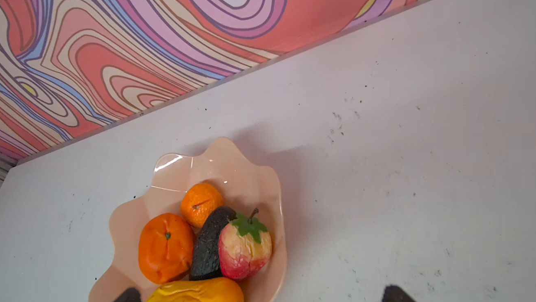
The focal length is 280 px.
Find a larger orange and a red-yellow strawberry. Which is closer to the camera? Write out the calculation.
Larger orange: pixel (165, 246), depth ≈ 31.8 cm
Red-yellow strawberry: pixel (246, 249), depth ≈ 27.3 cm
Depths: 27.3 < 31.8
Closer to the camera: red-yellow strawberry
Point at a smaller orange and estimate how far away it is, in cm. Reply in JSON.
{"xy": [201, 204], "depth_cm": 34.7}
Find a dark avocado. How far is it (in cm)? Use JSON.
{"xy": [210, 244], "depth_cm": 30.9}
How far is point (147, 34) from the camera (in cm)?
51.1
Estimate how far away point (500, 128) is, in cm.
30.5
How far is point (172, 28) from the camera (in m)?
0.504
